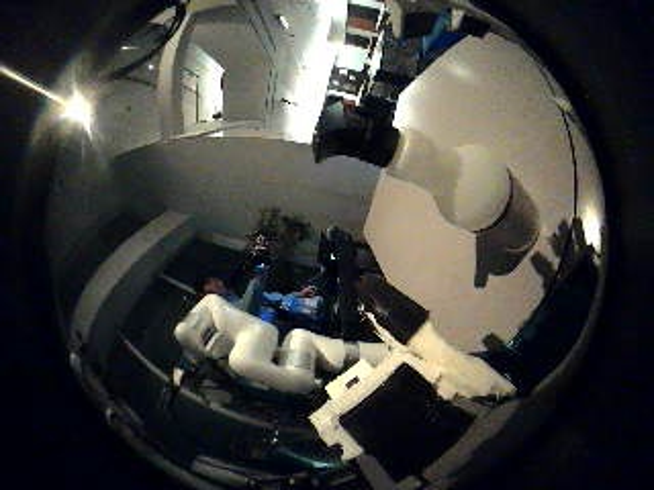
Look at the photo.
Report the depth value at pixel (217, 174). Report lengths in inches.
71.6 inches
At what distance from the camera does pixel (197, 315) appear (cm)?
31.3 centimetres
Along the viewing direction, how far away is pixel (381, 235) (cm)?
62.2 centimetres
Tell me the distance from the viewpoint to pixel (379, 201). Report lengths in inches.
29.0 inches
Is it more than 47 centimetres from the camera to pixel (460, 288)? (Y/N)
N
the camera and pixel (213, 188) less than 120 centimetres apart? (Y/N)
N
